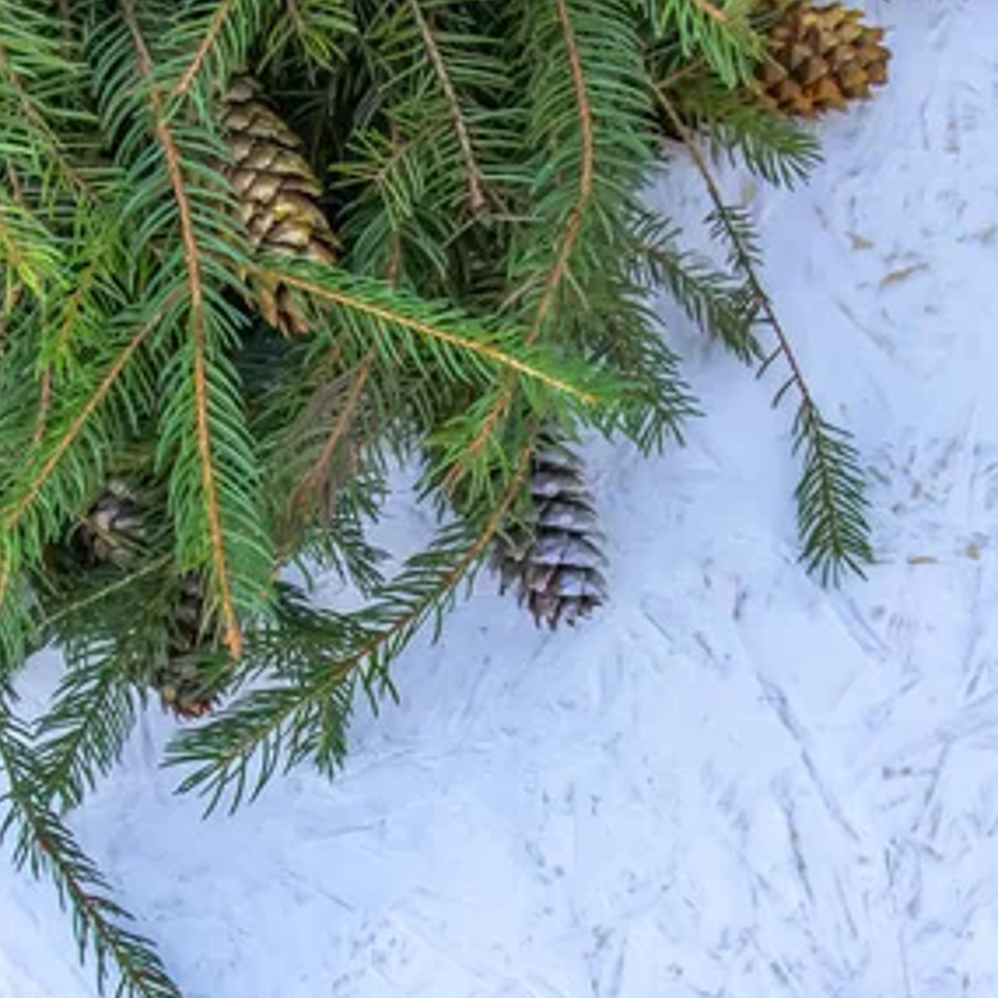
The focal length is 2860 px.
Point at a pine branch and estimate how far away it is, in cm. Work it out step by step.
Position in the image: (814, 432)
Edges: (688, 138), (856, 572)
Apparent size = sqrt((856 - 688)**2 + (572 - 138)**2) = 465 px
Actual size ~ 15.5 cm
Distance = focal length * actual size / apparent size = 2860 * 15.5 / 465 = 95.3 cm
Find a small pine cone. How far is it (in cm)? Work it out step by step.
Position in the image: (274, 194)
Edges: (243, 75), (306, 330)
Apparent size = sqrt((306 - 243)**2 + (330 - 75)**2) = 263 px
Actual size ~ 7.4 cm
Distance = focal length * actual size / apparent size = 2860 * 7.4 / 263 = 80.5 cm
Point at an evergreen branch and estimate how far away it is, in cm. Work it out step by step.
Position in the image: (194, 341)
Edges: (124, 5), (236, 656)
Apparent size = sqrt((236 - 124)**2 + (656 - 5)**2) = 661 px
Actual size ~ 17.4 cm
Distance = focal length * actual size / apparent size = 2860 * 17.4 / 661 = 75.3 cm
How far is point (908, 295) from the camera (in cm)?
97.0
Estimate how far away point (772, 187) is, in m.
0.974
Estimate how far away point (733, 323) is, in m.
0.950
